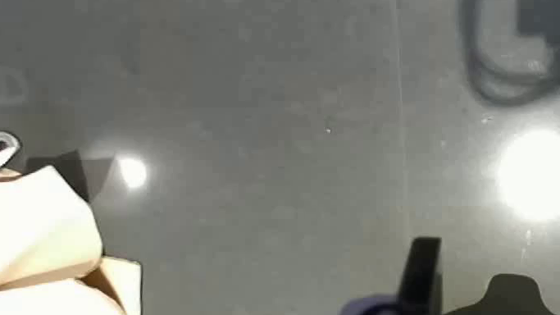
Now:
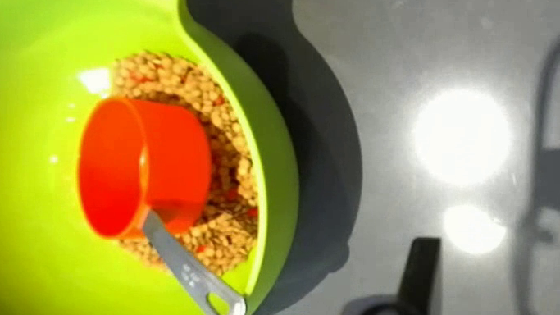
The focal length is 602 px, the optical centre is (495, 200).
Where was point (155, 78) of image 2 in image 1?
out of view
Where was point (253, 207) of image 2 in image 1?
out of view
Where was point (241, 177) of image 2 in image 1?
out of view
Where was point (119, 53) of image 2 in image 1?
out of view
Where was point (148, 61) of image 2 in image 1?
out of view
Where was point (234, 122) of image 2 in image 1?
out of view
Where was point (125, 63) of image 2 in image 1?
out of view
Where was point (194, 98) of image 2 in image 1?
out of view
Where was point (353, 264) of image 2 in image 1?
out of view
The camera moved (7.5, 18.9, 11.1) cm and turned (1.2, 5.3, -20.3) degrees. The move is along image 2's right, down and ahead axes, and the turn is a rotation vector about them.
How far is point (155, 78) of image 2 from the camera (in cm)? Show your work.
Same point in image 1: out of view, so can't triangulate
Depth ≈ 31.7 cm
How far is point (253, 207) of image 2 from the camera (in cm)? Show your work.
Same point in image 1: out of view, so can't triangulate
Depth ≈ 32.7 cm
